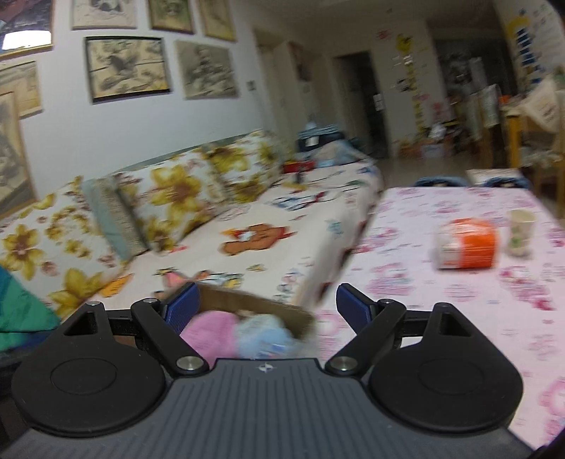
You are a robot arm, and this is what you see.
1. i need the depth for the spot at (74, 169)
0.87m
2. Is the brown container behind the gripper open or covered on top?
It's open on top, with soft-looking items showing inside.
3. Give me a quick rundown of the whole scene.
It's an indoor room with a long cushioned seat along the left wall, framed pictures above it and doorways further back. On the right is a table with a pink floral cover, holding an orange-and-white pack and a pale cup-like item. Two black gripper fingers fill the bottom of the view, with an open-topped brown container of pink and light blue soft-looking items behind them.
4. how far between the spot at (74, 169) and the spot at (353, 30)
3.84m
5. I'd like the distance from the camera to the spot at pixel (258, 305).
0.28m
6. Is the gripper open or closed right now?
Open, fingers apart
